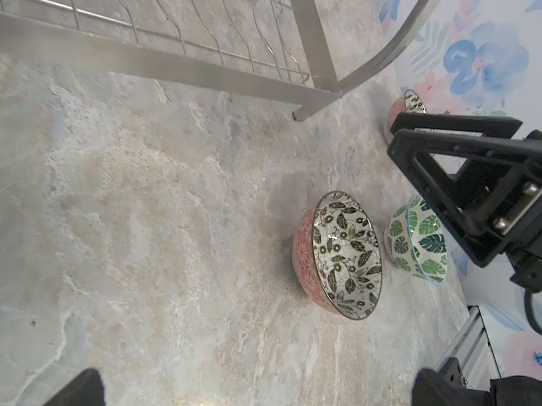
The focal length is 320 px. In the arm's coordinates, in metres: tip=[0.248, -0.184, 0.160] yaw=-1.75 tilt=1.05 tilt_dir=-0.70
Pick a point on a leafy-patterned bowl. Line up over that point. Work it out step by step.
Leafy-patterned bowl: at (334, 248)
Going straight down, the gripper lands at: (99, 364)
Error right in the picture ≈ 0.230 m
Error up in the picture ≈ 0.103 m
Picture right, in the arm's axes = (cos(yaw), sin(yaw)) = (cos(-1.75), sin(-1.75)) = (-0.178, -0.984)
Picture up, in the arm's axes = (-sin(yaw), cos(yaw)) = (0.984, -0.178)
Move = error right × picture right + error up × picture up = 0.230 × (-0.178, -0.984) + 0.103 × (0.984, -0.178) = (0.060, -0.245) m
Target = tip + move = (0.248, -0.184) + (0.060, -0.245) = (0.308, -0.429) m
Length of the move = √(0.060² + (-0.245)²) = 0.252 m
Lined up to begin with (within 0.02 m)? 0.252 ≥ 0.02, so no
